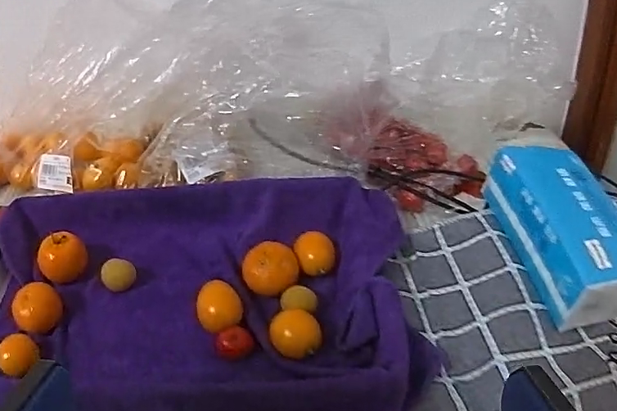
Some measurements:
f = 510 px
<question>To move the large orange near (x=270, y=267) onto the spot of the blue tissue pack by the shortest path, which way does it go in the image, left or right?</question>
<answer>right</answer>
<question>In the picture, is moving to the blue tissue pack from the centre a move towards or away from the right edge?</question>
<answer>towards</answer>
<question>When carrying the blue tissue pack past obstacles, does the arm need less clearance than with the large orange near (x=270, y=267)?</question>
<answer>no</answer>
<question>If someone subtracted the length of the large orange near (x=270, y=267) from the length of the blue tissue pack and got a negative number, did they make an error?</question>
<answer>yes</answer>
